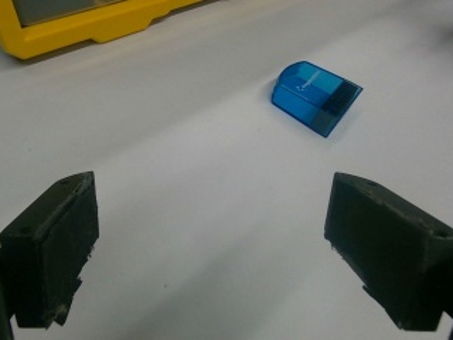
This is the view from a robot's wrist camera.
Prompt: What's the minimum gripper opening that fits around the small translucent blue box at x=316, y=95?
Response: 2.3 in.

